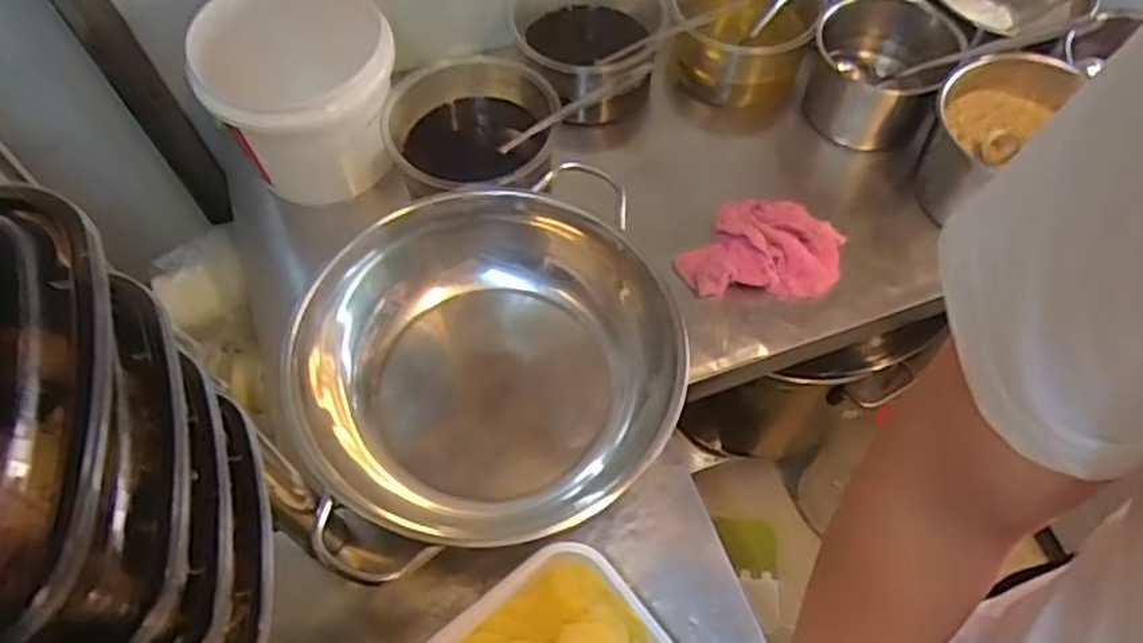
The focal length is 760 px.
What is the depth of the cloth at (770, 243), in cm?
77.4
